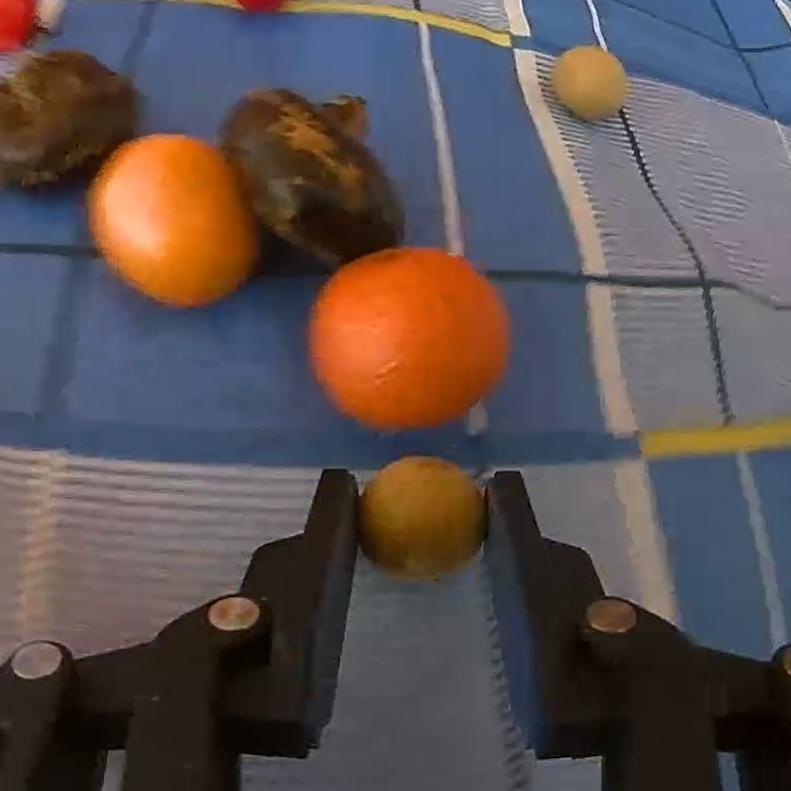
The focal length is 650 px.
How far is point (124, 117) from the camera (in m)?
0.15
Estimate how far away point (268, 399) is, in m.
0.14
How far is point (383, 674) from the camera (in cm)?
11.9
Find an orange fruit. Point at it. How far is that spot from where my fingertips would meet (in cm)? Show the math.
Where the fingertips would meet: pixel (415, 489), depth ≈ 13.1 cm
Orange fruit: pixel (408, 328), depth ≈ 12.4 cm
Forward = object depth − fingertip depth = 12.4 − 13.1 = -0.7 cm
Right of the fingertips ≈ -0.1 cm
Down from the fingertips ≈ -3.3 cm
Distance = √(forward² + right² + down²) = √((-0.7)² + (-0.1)² + (-3.3)²) = 3.4 cm
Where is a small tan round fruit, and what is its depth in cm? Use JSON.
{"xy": [419, 510], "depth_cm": 10.8}
